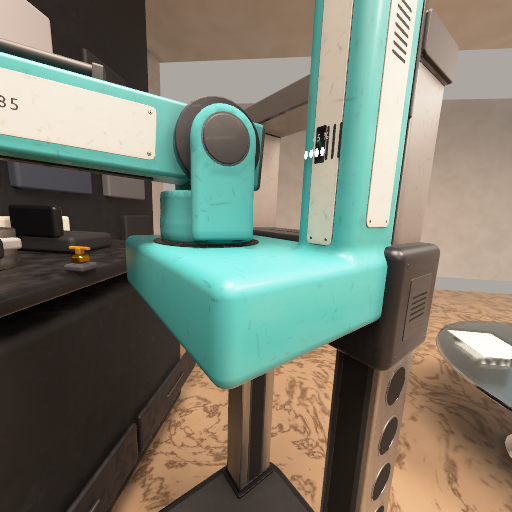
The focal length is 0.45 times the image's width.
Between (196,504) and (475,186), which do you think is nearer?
(196,504)

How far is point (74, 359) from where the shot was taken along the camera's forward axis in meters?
0.694

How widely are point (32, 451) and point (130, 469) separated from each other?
48.4 centimetres

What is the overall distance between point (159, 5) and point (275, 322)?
3511 millimetres

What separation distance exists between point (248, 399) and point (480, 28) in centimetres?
411.4

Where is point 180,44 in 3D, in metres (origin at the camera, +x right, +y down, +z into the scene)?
(-0.922, -2.582, 2.976)

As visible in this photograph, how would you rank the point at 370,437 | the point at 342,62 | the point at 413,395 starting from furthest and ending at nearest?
the point at 413,395 > the point at 370,437 > the point at 342,62

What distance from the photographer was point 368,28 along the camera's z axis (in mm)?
231

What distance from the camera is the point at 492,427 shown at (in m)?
1.338

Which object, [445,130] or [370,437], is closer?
[370,437]

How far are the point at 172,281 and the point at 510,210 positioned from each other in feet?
21.011

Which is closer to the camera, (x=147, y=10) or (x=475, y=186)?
(x=147, y=10)

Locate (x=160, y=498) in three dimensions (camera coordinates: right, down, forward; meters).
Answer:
(-0.373, 0.947, 0.952)

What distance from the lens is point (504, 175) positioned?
438.0 centimetres

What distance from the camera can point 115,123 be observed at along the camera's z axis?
27.6 centimetres

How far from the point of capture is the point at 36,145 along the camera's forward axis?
0.253m

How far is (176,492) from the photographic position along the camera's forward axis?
3.197 ft

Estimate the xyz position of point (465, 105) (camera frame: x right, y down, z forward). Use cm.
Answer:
(367.8, -264.3, 428.1)

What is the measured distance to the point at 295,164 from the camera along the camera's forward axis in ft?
15.797

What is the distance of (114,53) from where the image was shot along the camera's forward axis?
1.486 m

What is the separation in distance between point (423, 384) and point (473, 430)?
0.357m

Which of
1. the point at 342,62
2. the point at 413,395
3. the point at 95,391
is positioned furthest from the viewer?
the point at 413,395

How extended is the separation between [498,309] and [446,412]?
2.647 m
